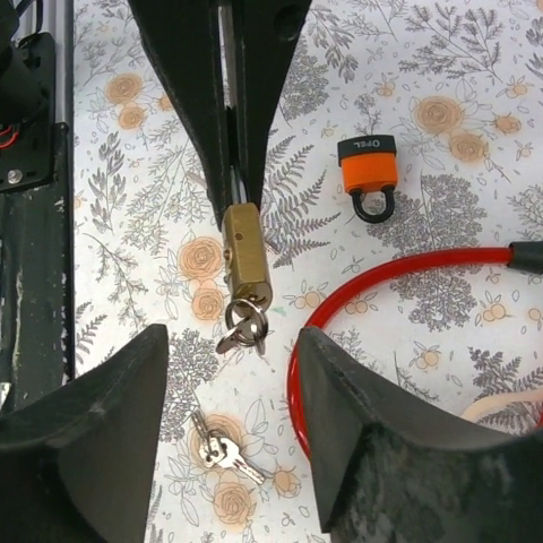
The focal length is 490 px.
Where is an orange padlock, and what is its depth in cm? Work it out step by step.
Position in the image: (369, 152)
Edge pixels: (365, 135), (372, 223)
Apparent size = sqrt((372 - 365)^2 + (223 - 135)^2) = 88 px
Real size ≈ 7.2 cm
Distance from the camera = focal length * real size / apparent size = 490 * 7.2 / 88 = 40.1 cm
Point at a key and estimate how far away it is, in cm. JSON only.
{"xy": [232, 460], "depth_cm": 34.3}
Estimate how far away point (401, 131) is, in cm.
41.9
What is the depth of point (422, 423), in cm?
7.5
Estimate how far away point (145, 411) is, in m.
0.112
